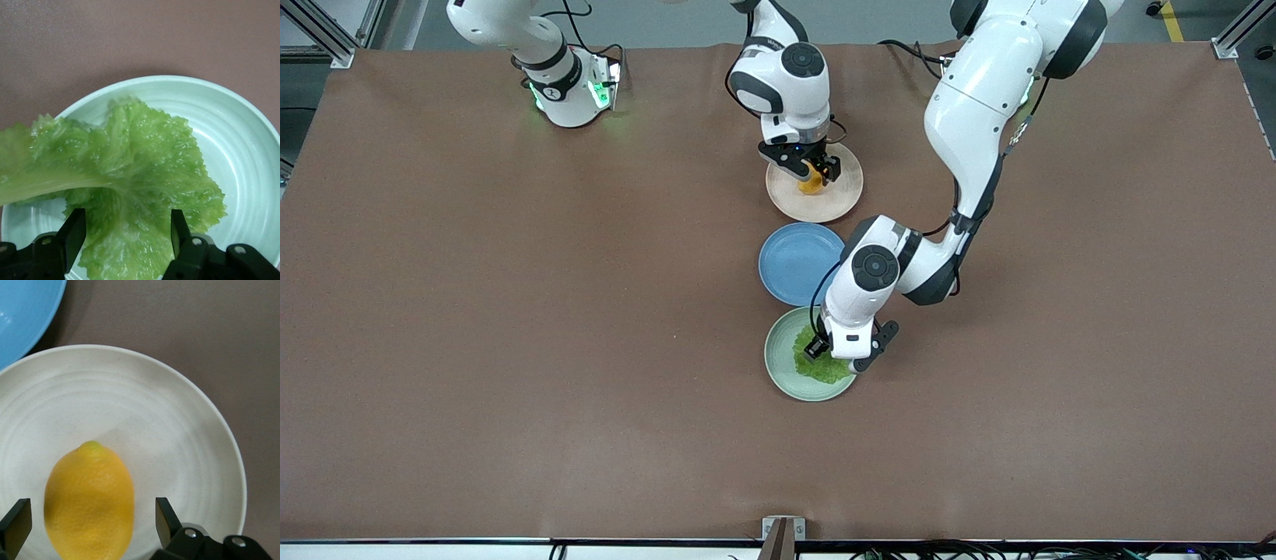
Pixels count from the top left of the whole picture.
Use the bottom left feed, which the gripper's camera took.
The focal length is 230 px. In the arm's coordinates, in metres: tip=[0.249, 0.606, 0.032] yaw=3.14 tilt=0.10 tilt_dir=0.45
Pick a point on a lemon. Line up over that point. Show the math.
Lemon: pixel (89, 504)
Spot straight below the gripper: (93, 503)
Gap right in the picture ≈ 0.001 m
Gap up in the picture ≈ 0.013 m
Picture right, in the arm's axes = (cos(yaw), sin(yaw)) = (cos(3.14), sin(3.14)) = (-1.000, 0.002)
Picture up, in the arm's axes = (-sin(yaw), cos(yaw)) = (-0.002, -1.000)
Move = gap right × picture right + gap up × picture up = 0.001 × (-1.000, 0.002) + 0.013 × (-0.002, -1.000) = (-0.001, -0.013) m
New position = tip + move = (0.249, 0.606) + (-0.001, -0.013) = (0.248, 0.593) m
Distance to move = √((-0.001)² + (-0.013)²) = 0.013 m
Lined up before the move (within 0.02 m)? 0.013 < 0.02, so yes
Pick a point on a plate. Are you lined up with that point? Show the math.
Plate: pixel (188, 438)
Spot straight below the gripper: (93, 503)
Gap right in the picture ≈ 0.069 m
Gap up in the picture ≈ 0.045 m
Picture right, in the arm's axes = (cos(yaw), sin(yaw)) = (cos(3.14), sin(3.14)) = (-1.000, 0.002)
Picture up, in the arm's axes = (-sin(yaw), cos(yaw)) = (-0.002, -1.000)
Move = gap right × picture right + gap up × picture up = 0.069 × (-1.000, 0.002) + 0.045 × (-0.002, -1.000) = (-0.069, -0.045) m
New position = tip + move = (0.249, 0.606) + (-0.069, -0.045) = (0.180, 0.561) m
Distance to move = √((-0.069)² + (-0.045)²) = 0.082 m
Lined up (within 0.02 m)? 0.082 ≥ 0.02, so no
